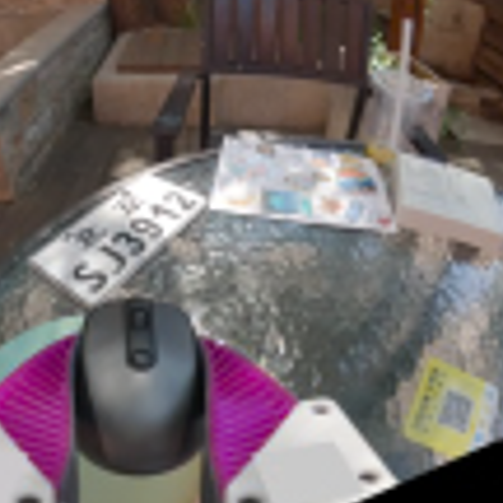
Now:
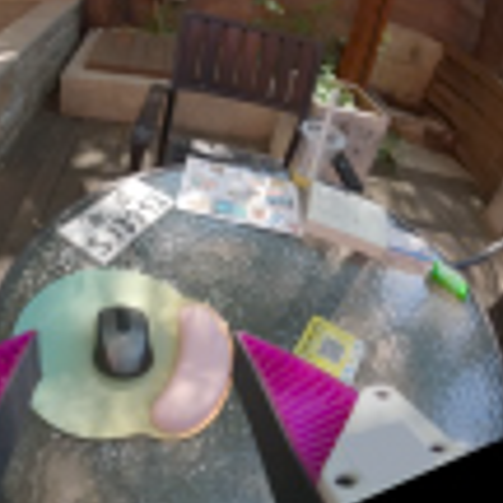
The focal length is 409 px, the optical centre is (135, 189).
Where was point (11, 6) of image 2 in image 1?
[36, 20]
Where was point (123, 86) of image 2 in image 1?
[159, 84]
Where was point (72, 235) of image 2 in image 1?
[48, 263]
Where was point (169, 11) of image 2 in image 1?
[201, 5]
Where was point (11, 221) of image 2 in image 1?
hidden
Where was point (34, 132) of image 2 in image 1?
[69, 145]
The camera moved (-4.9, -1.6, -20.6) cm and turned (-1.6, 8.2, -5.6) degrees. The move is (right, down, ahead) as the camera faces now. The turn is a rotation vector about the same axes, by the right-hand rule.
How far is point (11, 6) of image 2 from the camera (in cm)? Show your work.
Same point in image 1: (36, 20)
Lens distortion: too large to triangulate
Depth by eye: about 307.4 cm
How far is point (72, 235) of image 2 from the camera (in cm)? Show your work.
Same point in image 1: (48, 263)
Lens distortion: small
Without the rotation = (48, 263) rotated by (1.6, -8.2, 5.6) degrees = (-22, 242)
Shift in x = -22 - 72 = -94 px
Pixels from centre = -22 - 135 = -157 px
Depth = (focal length * move right - pixels from centre * move ahead) / shift = (409 * (-4.9) - (-157) * (-20.6)) / (-94) = (-2004.1 - 3234.2) / (-94) = -5238.3 / (-94) = 55.7 cm
